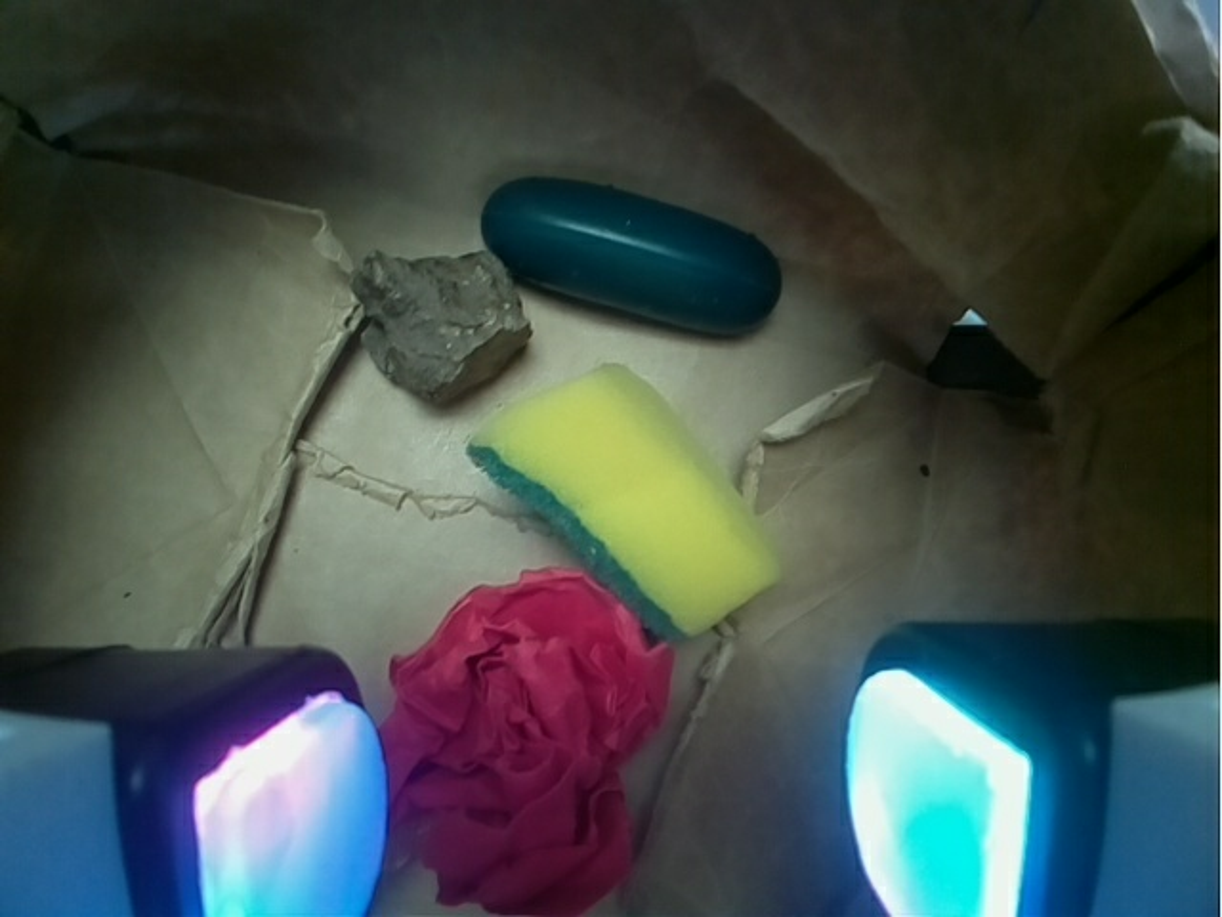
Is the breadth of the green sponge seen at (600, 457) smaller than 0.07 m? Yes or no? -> Yes
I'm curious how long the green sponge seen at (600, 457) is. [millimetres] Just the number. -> 57
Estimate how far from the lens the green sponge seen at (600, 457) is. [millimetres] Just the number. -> 119
